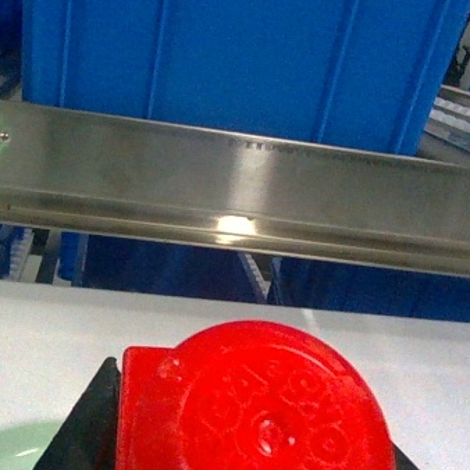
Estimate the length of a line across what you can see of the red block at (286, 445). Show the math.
Physical size: about 3.4 cm
Endpoints: (117, 445), (392, 445)
Apparent size = 392 - 117 = 275 px
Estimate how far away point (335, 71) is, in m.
0.41
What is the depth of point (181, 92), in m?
0.41
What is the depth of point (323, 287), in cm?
80.0
